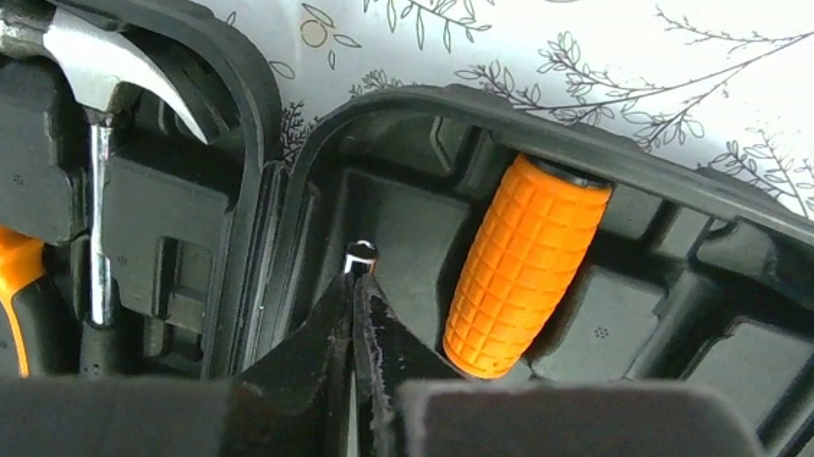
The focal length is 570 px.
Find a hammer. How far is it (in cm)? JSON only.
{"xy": [108, 67], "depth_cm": 14.5}
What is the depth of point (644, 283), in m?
0.141
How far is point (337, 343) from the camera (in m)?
0.096
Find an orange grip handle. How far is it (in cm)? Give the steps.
Location: (526, 261)
Edge pixels: (471, 247), (565, 292)
Size in pixels = sqrt((565 - 471)^2 + (292 - 247)^2) = 104 px
Physical size ≈ 2.6 cm
Depth = focal length * physical size / size in pixels = 570 * 2.6 / 104 = 14.2 cm
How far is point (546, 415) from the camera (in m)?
0.033
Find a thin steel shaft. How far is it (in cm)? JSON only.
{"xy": [360, 255], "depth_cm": 14.8}
